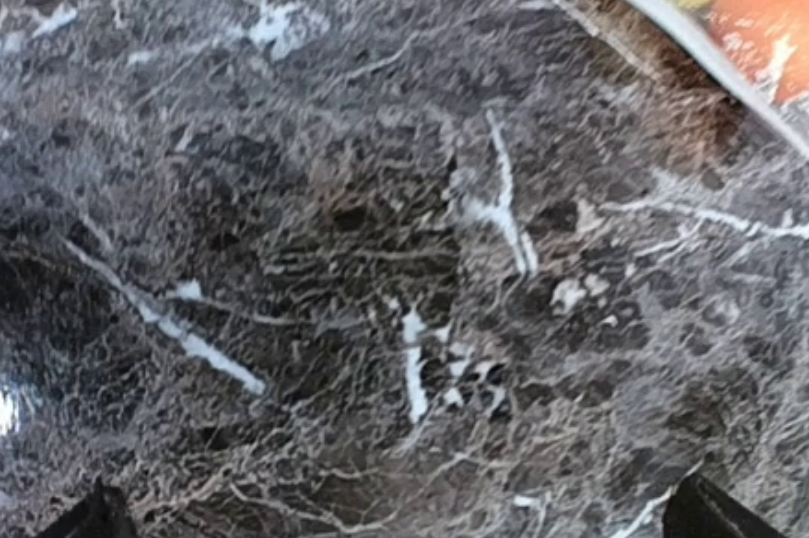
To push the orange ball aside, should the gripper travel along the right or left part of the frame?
Right.
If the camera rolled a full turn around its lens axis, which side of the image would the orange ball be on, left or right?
Right.
